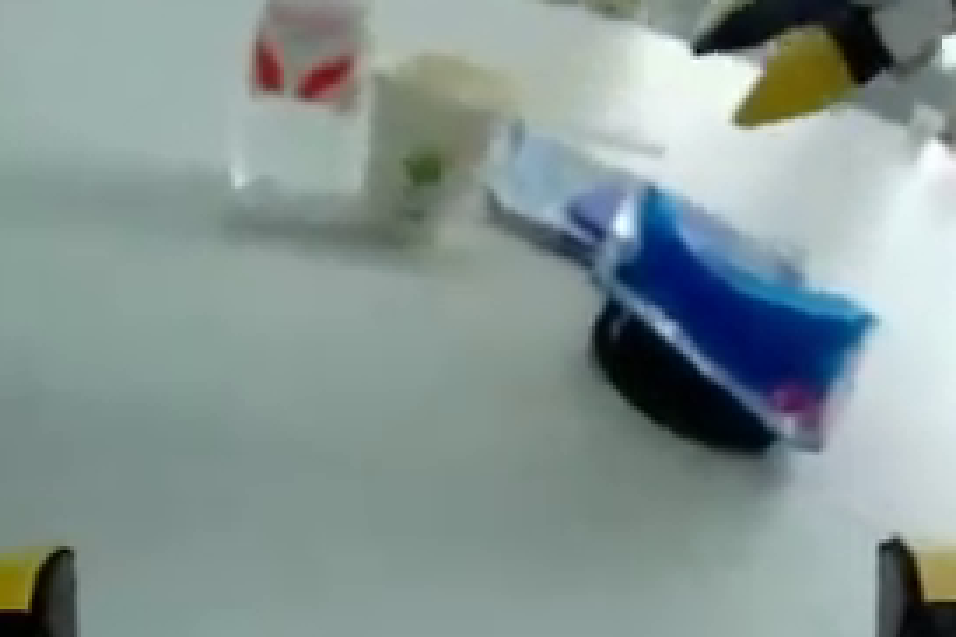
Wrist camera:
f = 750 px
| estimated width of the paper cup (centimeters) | 5.7 |
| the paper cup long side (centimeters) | 9.1 |
